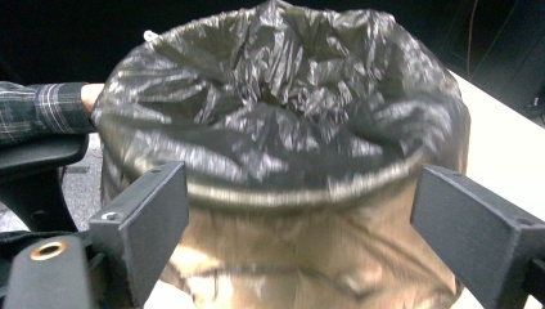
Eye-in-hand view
Query: How far off is the spot at (28, 152) from whoever took this picture? [inches] Just the number.
Result: 15.8
Query: Please estimate how far the spot at (525, 30) lies from the spot at (498, 113). [inches] Just the number.
Result: 46.2
Query: The spot at (525, 30) further away than the spot at (498, 113)?
Result: yes
Query: between the spot at (513, 161) and the spot at (444, 189) which is further from camera
Result: spot at (513, 161)
Query: Can you estimate how far the spot at (513, 161) is from the spot at (28, 152)? [inches] Just the number.
Result: 26.8
Query: For this image, determine the depth of the spot at (513, 66). [inches] Just the number.
Result: 51.5
Query: The spot at (518, 285) is how far from the camera? [inches] Just the number.
Result: 2.5
Query: If I drew a straight line from the spot at (444, 189) to the spot at (513, 66), how long would it be? [inches] Just the number.
Result: 66.6
